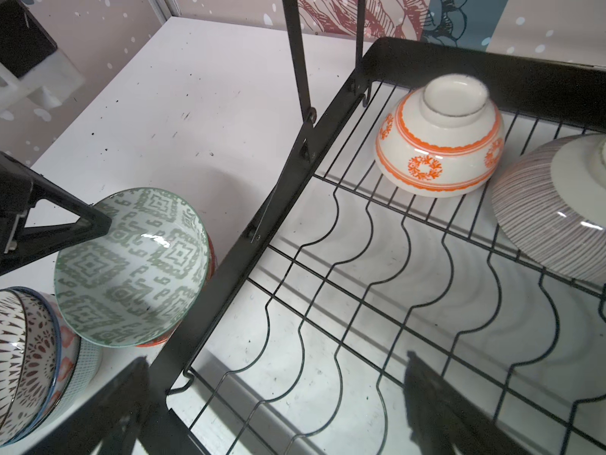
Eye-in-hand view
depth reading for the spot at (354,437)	205 mm
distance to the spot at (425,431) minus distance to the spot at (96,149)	-307 mm
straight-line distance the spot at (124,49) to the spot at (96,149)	284 mm
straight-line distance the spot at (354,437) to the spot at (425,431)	150 mm
